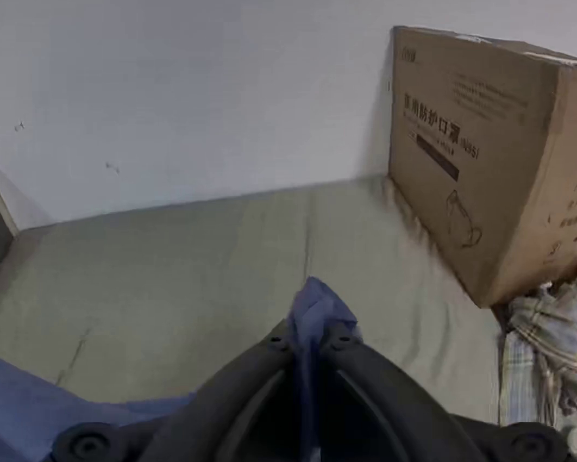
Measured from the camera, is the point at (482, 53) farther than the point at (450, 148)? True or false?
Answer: false
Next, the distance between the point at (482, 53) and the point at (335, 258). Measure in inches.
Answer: 22 inches
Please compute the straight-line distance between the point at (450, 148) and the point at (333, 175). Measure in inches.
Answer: 18 inches
